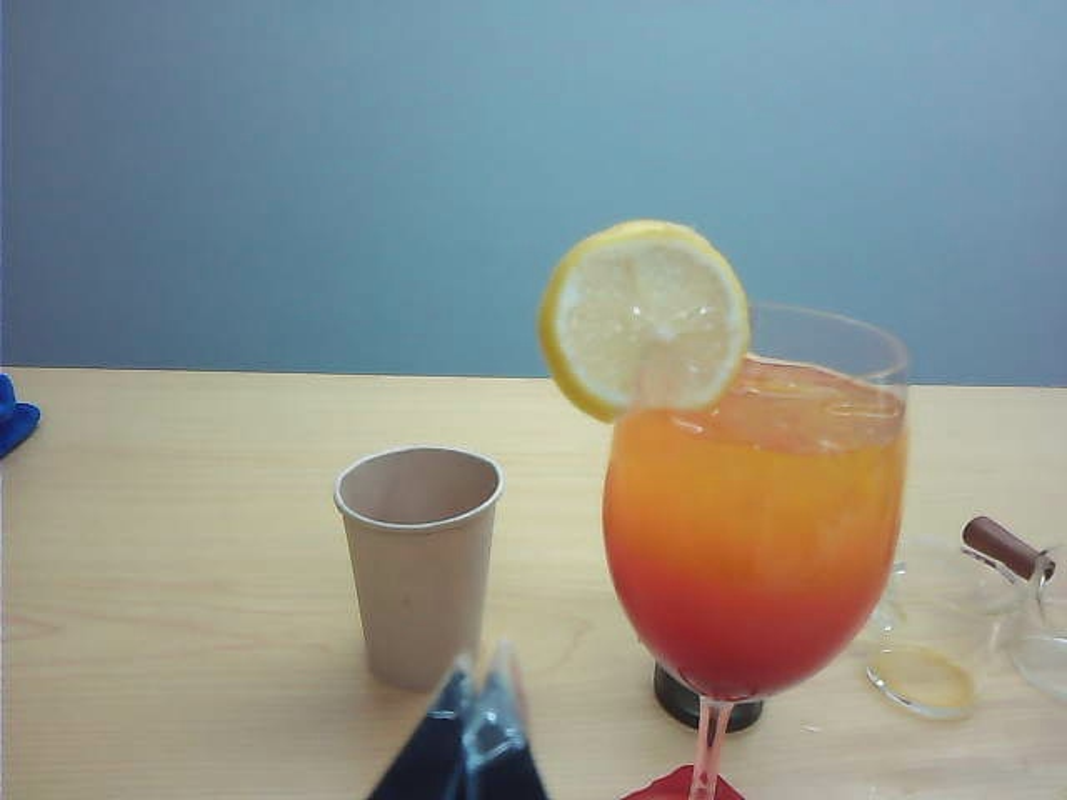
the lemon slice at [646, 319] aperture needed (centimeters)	5.3
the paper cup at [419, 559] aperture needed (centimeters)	6.4
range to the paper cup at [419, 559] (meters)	0.313
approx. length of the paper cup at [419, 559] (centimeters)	11.1
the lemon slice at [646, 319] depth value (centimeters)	18.5
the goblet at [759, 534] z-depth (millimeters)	172
